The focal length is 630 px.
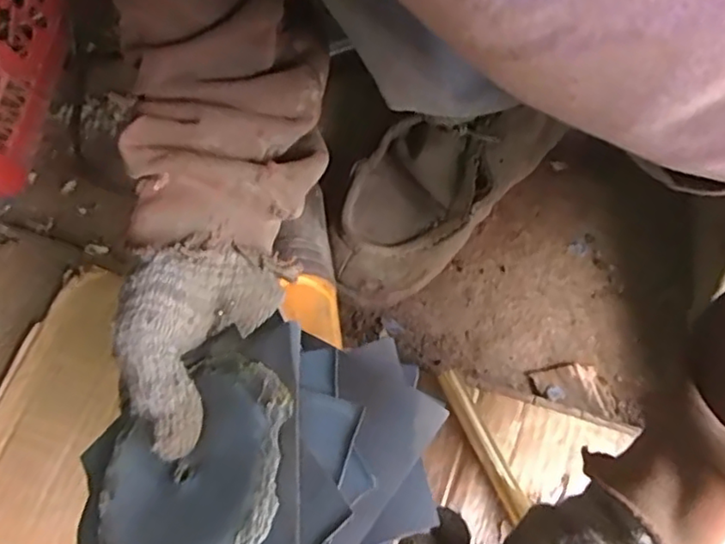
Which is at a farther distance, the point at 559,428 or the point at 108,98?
the point at 108,98

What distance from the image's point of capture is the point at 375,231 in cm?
49.7

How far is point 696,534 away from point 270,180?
0.277 metres

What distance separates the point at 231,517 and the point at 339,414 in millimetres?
65

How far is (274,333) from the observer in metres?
0.326

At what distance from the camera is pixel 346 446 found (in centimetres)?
27.8

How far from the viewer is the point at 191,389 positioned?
0.320 metres

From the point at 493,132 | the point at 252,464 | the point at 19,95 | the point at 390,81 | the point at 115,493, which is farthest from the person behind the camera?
the point at 19,95

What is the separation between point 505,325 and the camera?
517 millimetres

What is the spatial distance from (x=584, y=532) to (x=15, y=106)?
0.578 metres

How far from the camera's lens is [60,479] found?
44.6cm

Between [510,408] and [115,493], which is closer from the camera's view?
[115,493]

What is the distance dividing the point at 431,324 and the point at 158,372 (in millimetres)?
259

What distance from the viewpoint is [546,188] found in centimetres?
57.6

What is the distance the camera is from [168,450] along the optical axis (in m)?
0.302

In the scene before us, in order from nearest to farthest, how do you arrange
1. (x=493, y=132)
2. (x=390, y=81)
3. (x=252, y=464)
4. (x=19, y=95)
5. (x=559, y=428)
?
1. (x=252, y=464)
2. (x=390, y=81)
3. (x=559, y=428)
4. (x=493, y=132)
5. (x=19, y=95)

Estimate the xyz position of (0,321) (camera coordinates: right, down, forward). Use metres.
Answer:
(-0.282, 0.040, 0.506)

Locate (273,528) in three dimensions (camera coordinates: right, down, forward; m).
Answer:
(-0.039, 0.112, 0.268)

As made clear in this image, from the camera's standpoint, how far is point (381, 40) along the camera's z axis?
334mm

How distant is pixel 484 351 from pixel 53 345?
0.333 meters

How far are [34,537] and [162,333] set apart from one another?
0.718ft

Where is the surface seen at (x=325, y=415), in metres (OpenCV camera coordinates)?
(-0.017, 0.067, 0.288)

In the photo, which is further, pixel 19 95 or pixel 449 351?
pixel 19 95
